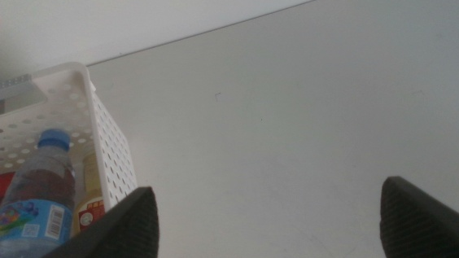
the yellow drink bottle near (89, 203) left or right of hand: Left.
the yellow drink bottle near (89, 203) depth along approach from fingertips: 22.7 centimeters.
